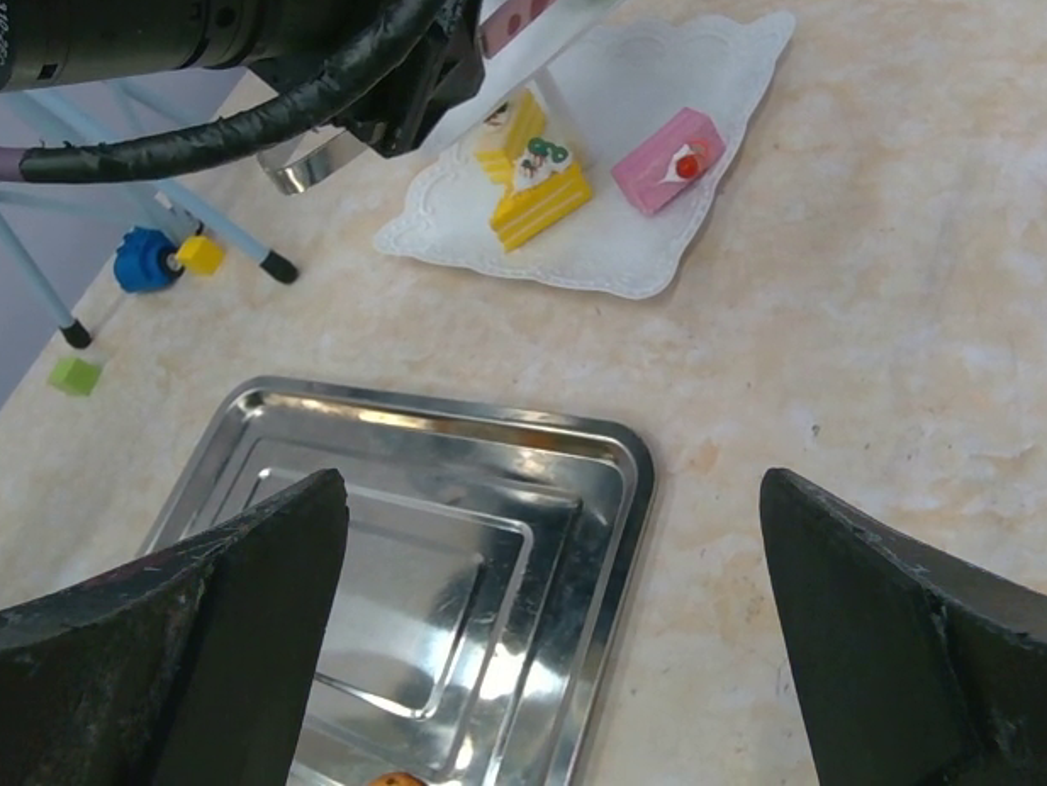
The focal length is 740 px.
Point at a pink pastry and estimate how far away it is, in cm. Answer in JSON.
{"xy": [684, 148], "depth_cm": 45.1}
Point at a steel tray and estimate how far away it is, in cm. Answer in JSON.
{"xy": [499, 496], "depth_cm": 41.8}
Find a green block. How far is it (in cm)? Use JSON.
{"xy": [75, 377], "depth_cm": 63.9}
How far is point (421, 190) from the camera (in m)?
0.56
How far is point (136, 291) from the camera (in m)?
0.68
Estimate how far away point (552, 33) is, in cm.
37.2
